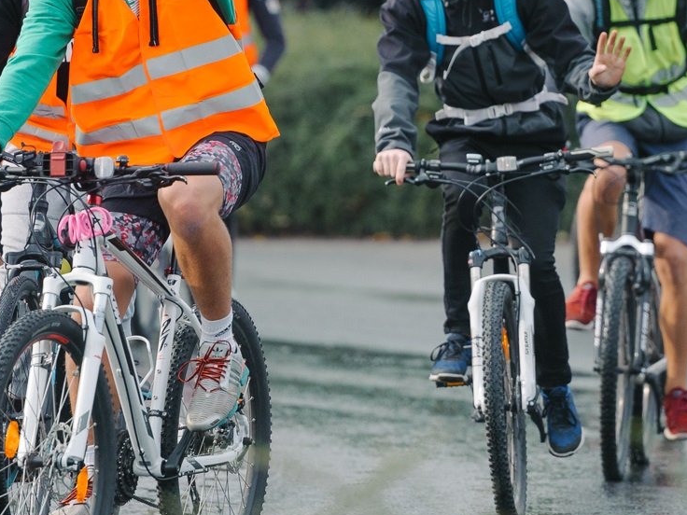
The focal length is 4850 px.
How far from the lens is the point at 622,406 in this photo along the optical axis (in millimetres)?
15923

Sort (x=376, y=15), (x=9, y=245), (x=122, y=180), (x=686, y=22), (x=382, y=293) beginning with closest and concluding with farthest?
1. (x=122, y=180)
2. (x=9, y=245)
3. (x=686, y=22)
4. (x=382, y=293)
5. (x=376, y=15)

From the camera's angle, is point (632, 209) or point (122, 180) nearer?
point (122, 180)

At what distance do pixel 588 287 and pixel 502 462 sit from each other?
181 inches

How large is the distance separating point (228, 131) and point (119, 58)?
1.17 ft

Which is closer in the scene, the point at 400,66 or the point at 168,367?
the point at 168,367

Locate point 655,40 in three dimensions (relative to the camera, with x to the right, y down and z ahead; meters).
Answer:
(1.15, -0.80, 17.88)

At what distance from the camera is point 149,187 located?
12640 millimetres

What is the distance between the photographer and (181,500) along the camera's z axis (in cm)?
1265

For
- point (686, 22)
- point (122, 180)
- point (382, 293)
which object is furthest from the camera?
point (382, 293)

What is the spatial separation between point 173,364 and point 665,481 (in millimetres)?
3567

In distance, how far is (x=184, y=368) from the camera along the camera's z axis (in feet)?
41.4

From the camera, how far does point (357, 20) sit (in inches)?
1417

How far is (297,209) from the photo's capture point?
1188 inches

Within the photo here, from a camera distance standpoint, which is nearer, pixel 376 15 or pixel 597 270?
pixel 597 270

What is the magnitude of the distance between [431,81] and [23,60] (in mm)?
3386

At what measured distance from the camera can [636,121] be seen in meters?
17.8

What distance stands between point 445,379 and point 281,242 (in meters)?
14.7

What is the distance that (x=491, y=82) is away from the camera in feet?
50.7

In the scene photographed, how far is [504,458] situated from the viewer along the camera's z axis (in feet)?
45.3

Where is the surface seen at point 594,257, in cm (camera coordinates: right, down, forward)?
(95, 0, 1842)

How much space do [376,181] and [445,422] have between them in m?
12.1

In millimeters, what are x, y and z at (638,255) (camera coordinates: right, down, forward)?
(991, -8, 16276)
